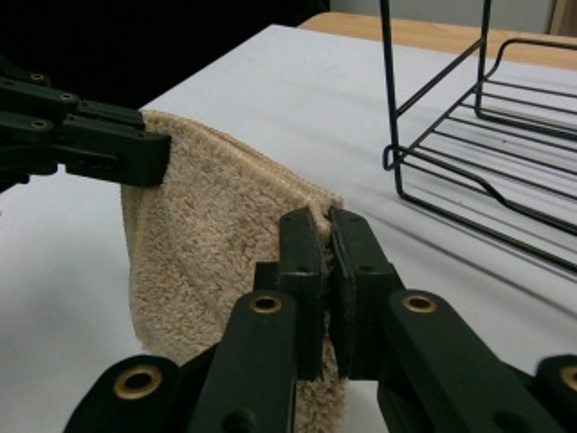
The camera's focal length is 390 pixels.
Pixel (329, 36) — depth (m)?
Its depth is about 0.480 metres.
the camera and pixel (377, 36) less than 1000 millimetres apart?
Yes
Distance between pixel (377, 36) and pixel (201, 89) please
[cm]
It comes to 22.9 centimetres.
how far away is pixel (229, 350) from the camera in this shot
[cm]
Looks like 5.6 centimetres.
